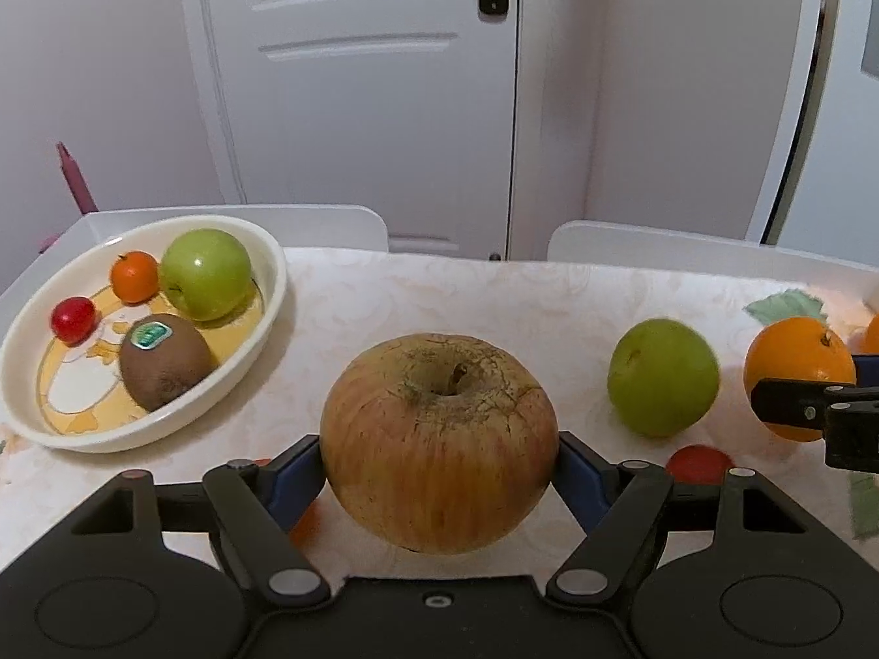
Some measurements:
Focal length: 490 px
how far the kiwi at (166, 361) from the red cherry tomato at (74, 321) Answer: About 11.8 cm.
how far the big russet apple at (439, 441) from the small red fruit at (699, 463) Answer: About 12.6 cm.
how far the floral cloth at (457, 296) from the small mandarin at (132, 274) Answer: About 21.2 cm.
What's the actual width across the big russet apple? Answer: That'd be about 6.5 cm.
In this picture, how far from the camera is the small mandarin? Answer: Somewhere near 27.1 cm.
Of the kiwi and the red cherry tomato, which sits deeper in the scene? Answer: the red cherry tomato
